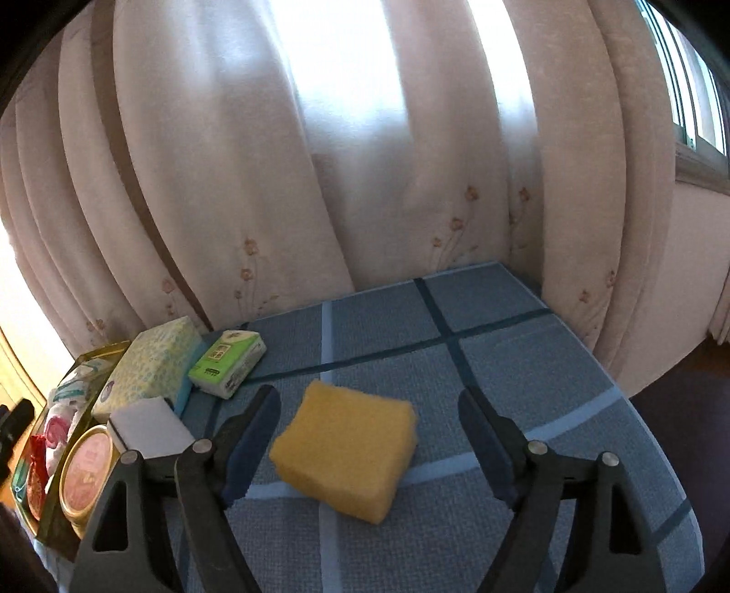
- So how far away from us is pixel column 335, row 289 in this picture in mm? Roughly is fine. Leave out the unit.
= 314
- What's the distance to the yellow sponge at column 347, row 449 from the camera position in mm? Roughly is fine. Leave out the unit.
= 121
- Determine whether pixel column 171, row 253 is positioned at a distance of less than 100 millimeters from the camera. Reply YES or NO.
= NO
